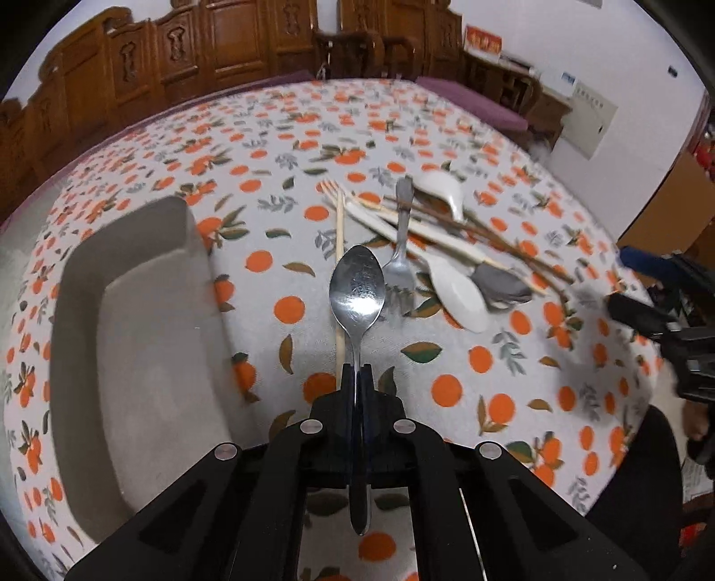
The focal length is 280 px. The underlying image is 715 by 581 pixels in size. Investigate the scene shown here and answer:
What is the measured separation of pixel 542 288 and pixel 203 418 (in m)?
0.285

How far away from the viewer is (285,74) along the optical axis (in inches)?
32.38

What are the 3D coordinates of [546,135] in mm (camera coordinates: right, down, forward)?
(1158, -1029, 1139)

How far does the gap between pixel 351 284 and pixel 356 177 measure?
0.554 ft

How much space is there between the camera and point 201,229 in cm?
20.9

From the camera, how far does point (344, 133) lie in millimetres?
315

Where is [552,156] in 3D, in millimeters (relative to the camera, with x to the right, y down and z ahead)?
(1260, -953, 1243)

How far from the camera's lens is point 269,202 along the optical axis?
0.231m

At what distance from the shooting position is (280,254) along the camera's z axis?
0.201 metres

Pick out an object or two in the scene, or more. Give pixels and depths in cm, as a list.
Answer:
- grey tray (134, 340): 15.0 cm
- metal spoon (357, 288): 14.0 cm

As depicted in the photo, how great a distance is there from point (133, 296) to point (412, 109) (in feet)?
1.667

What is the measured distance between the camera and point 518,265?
0.728ft

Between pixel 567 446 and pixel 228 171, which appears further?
pixel 228 171

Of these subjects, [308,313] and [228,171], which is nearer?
[308,313]

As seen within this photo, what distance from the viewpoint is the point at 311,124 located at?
0.328 metres

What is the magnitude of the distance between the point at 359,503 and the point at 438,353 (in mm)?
110

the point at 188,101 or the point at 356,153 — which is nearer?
the point at 356,153

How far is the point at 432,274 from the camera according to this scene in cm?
18.5
